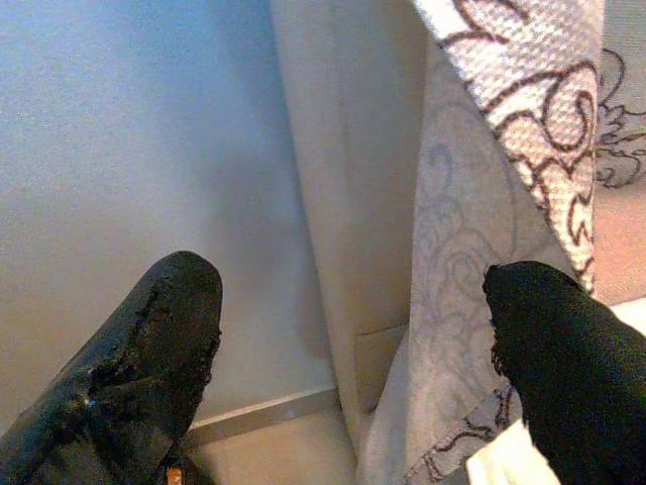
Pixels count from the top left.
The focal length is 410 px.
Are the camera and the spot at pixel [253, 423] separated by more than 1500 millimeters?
no

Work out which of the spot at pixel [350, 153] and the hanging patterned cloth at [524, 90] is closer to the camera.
the hanging patterned cloth at [524, 90]

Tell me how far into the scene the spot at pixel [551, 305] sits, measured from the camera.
7.9 centimeters

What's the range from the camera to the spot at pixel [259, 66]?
32.5 centimeters

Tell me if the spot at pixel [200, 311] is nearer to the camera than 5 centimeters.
no

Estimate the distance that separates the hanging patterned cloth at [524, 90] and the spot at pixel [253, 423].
85.4 centimeters

